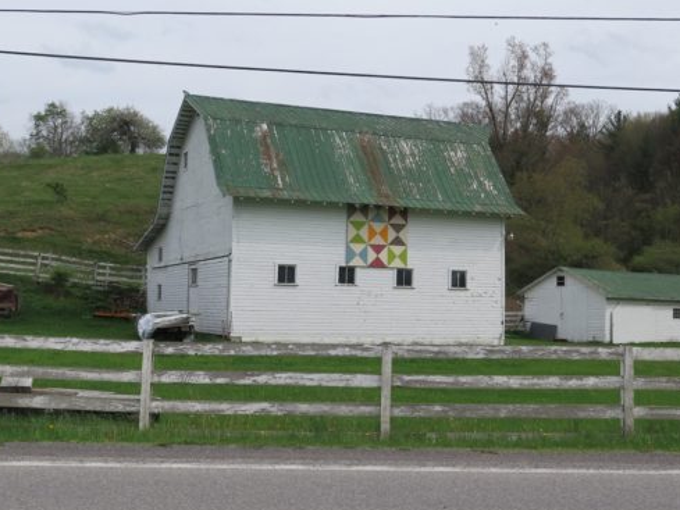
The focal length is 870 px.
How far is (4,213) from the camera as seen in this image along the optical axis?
174ft

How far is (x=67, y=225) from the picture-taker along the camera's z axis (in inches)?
2026

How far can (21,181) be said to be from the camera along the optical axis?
66.9 m

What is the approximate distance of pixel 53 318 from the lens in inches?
1244

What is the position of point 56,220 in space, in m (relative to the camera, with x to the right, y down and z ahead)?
(-17.14, -2.10, 52.27)

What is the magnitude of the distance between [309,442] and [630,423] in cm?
376

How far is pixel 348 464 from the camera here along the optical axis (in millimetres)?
8207

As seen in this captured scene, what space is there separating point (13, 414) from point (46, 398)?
0.56m

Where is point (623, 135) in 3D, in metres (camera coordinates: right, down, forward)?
(25.55, -10.78, 79.87)

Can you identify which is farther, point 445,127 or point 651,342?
point 651,342

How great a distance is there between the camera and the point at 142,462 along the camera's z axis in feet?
26.1

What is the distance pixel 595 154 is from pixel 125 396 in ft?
242

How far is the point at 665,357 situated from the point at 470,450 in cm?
307

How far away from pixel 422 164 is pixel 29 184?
42.5m

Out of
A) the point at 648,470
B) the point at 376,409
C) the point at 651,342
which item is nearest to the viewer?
the point at 648,470

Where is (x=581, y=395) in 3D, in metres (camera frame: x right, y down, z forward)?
(4.85, 2.82, 17.76)

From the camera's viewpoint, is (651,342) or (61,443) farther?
(651,342)

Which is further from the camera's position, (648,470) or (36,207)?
(36,207)

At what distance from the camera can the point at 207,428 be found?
9783mm

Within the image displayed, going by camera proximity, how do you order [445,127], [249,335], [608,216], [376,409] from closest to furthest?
[376,409] → [249,335] → [445,127] → [608,216]

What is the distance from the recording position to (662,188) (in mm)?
72654

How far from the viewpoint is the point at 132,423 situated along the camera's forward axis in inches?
390

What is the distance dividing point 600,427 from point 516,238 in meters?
47.5
